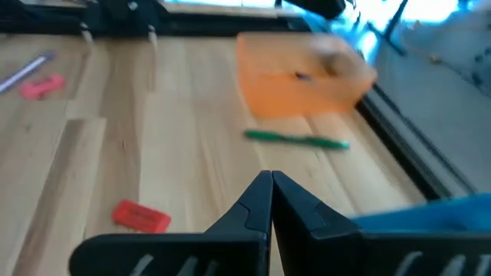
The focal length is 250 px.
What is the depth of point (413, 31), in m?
3.130
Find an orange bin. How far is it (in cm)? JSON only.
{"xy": [288, 85], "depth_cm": 32.0}
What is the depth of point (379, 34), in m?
2.971
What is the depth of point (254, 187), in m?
0.086
